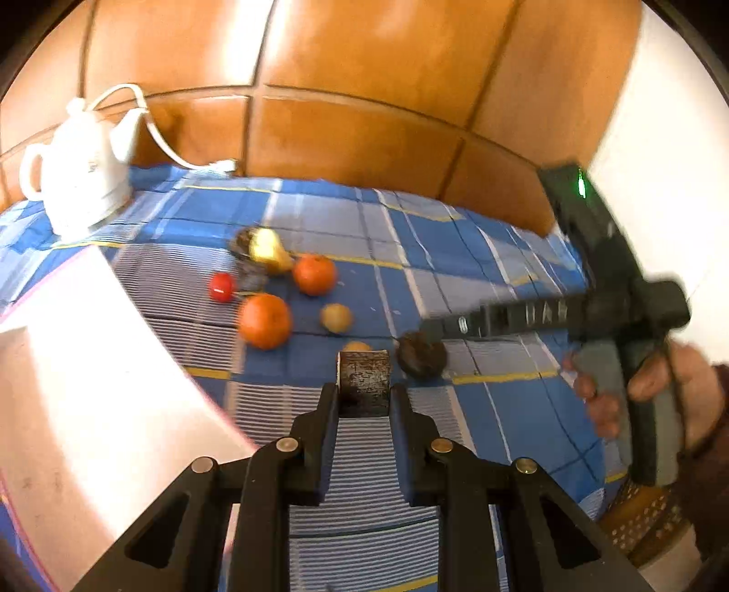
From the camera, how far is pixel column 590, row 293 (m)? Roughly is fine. 0.09 m or so.
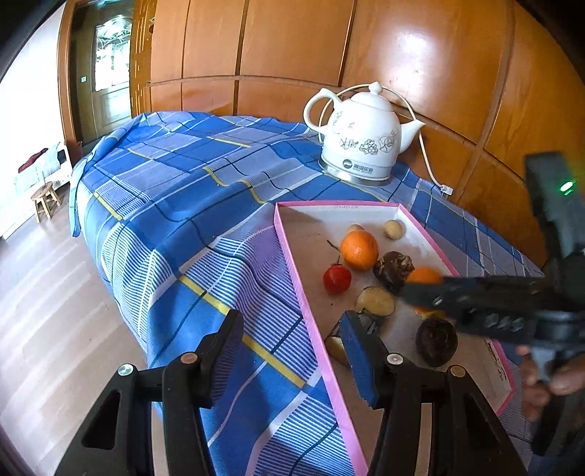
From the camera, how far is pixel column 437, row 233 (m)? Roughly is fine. 0.31 m or so.
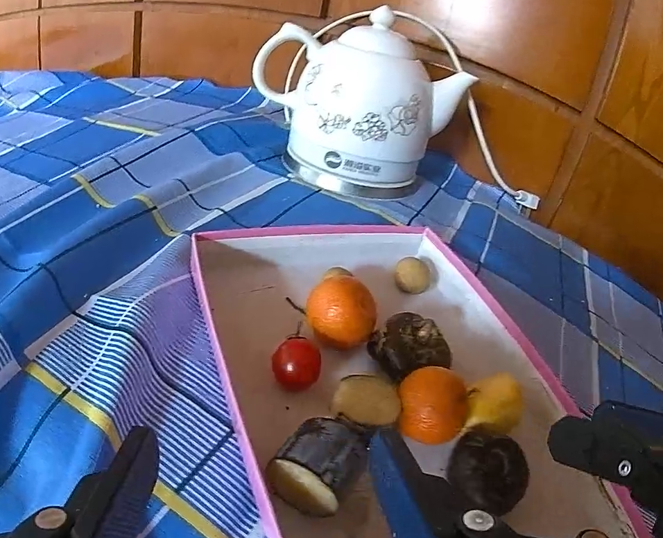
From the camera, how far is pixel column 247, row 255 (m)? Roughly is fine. 0.28 m or so.
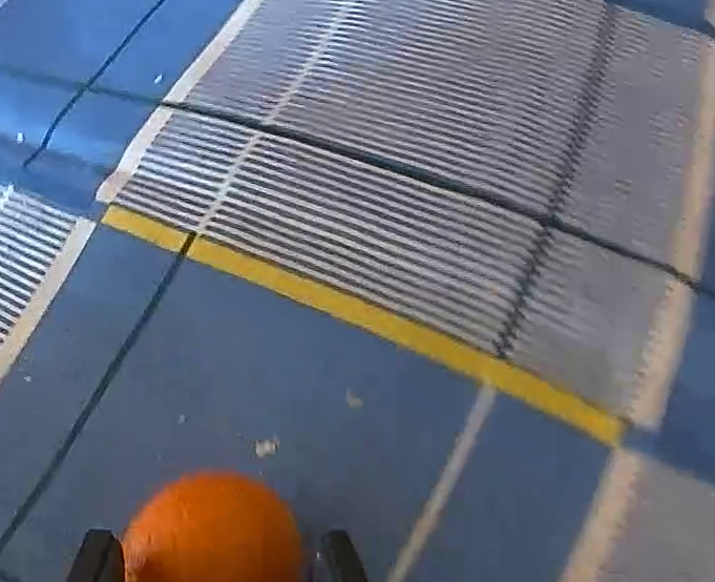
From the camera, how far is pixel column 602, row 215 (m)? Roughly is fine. 0.17 m or so.
